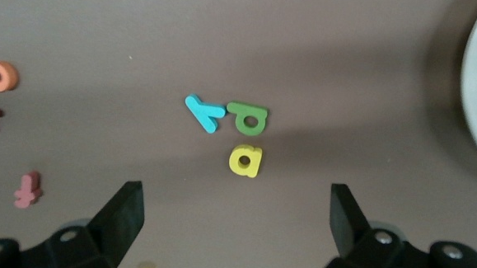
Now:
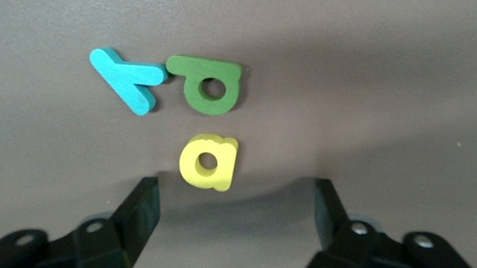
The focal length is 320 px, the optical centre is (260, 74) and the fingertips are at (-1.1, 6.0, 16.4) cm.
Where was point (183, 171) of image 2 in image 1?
[231, 165]
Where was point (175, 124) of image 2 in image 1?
[228, 138]
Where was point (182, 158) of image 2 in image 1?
[230, 158]
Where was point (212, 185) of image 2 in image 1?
[246, 174]
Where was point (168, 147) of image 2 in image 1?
[223, 150]
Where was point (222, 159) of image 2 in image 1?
[253, 160]
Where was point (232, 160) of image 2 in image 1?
[258, 160]
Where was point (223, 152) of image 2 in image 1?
[254, 156]
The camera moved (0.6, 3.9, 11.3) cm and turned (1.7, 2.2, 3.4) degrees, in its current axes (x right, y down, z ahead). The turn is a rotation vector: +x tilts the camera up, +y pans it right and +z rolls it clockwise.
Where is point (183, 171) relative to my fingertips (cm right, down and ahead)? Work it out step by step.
In image 1: (231, 165)
Lens distortion: small
Corrected for the turn = (231, 165) rotated by (-1.7, -2.2, -3.4) degrees = (224, 178)
Shift in x = 224 - 183 = 41 px
Pixels from centre = 224 - 260 = -36 px
Depth = (focal length · move right - pixels from centre · move ahead) / shift = (320 · 0.6 - (-36) · 11.3) / 41 = (192 - (-406.8)) / 41 = 598.8 / 41 = 14.6 cm
Right of the camera = (x - centre x) · depth / focal length = (183 - 260) · 14.6 / 320 = -3.5 cm
Down from the camera = (y - centre y) · depth / focal length = (171 - 74) · 14.6 / 320 = 4.4 cm
From the fingertips = (right, down, depth) - fingertips = (-3.5, 4.4, 14.6) - (-1.1, 6.0, 16.4) = (-2.4, -1.6, -1.8) cm
Would the fingertips close on that exact spot? maybe
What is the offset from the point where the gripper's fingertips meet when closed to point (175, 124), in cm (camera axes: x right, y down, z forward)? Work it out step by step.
In image 1: (228, 138)
Lens distortion: small
Corrected for the turn = (228, 138) rotated by (-1.7, -2.2, -3.4) degrees = (219, 150)
Shift in x = 219 - 175 = 44 px
Pixels from centre = 219 - 260 = -41 px
Depth = (focal length · move right - pixels from centre · move ahead) / shift = (320 · 0.6 - (-41) · 11.3) / 44 = (192 - (-463.3)) / 44 = 655.3 / 44 = 14.9 cm
Right of the camera = (x - centre x) · depth / focal length = (175 - 260) · 14.9 / 320 = -4.0 cm
Down from the camera = (y - centre y) · depth / focal length = (124 - 74) · 14.9 / 320 = 2.3 cm
From the fingertips = (right, down, depth) - fingertips = (-4.0, 2.3, 14.9) - (-1.1, 6.0, 16.4) = (-2.9, -3.7, -1.5) cm
Would the fingertips close on that exact spot? no
